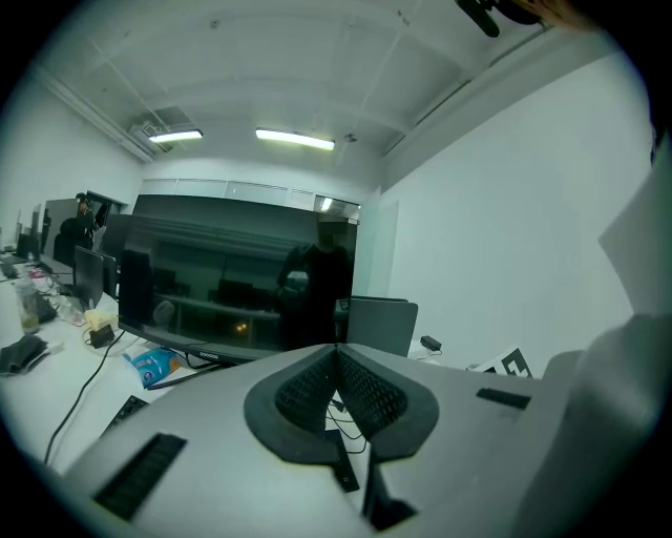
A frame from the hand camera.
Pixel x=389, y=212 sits 2.90 m from the camera.
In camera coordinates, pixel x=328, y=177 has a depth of 3.42 m.
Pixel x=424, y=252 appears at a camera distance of 1.95 m.
